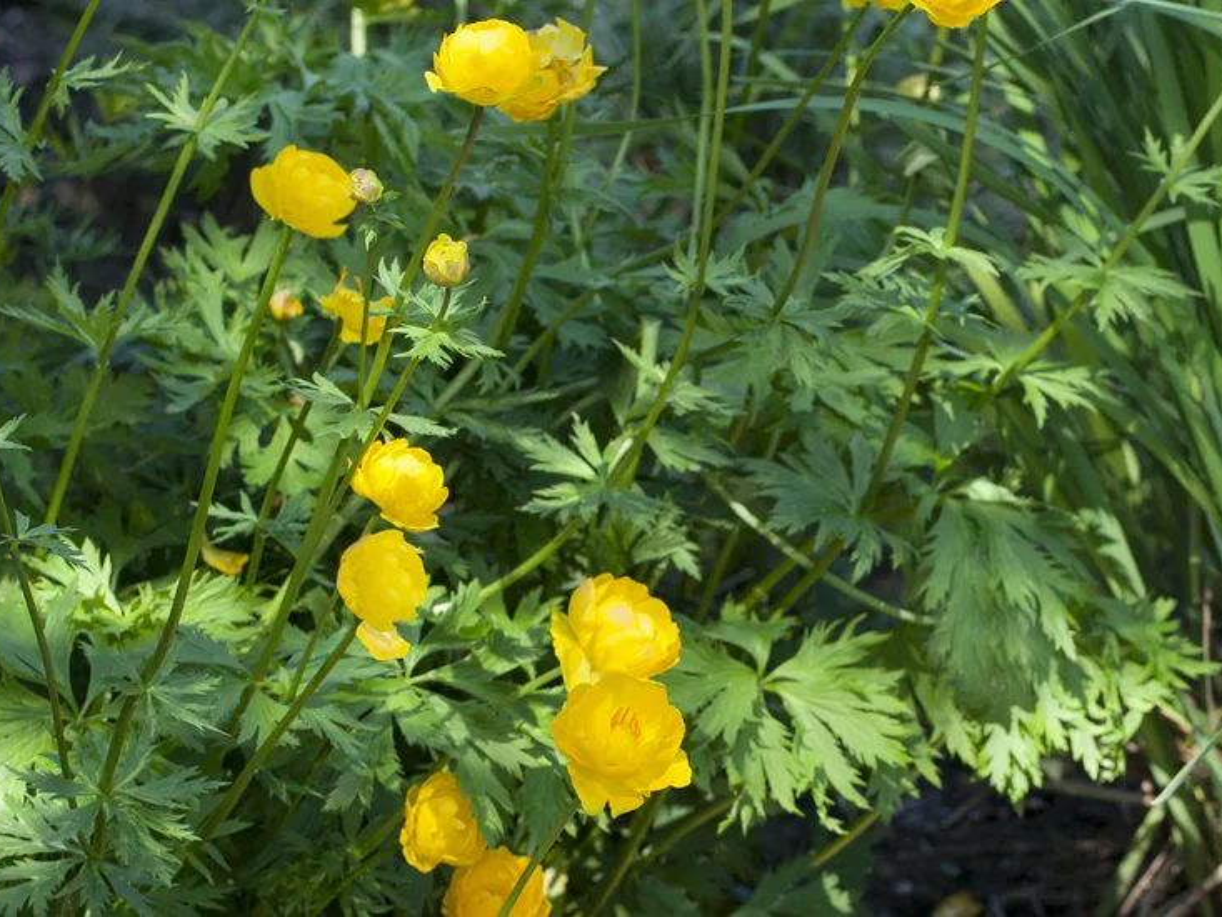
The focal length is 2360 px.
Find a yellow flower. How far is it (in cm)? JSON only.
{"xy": [621, 741], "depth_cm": 78.8}
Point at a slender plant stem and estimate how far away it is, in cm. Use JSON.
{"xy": [194, 537], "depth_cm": 85.1}
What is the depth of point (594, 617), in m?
0.813
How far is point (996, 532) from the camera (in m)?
1.068
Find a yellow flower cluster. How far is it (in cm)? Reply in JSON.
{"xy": [617, 696], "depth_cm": 79.7}
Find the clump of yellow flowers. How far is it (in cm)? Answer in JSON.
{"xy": [514, 67], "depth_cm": 82.1}
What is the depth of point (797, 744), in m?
1.034
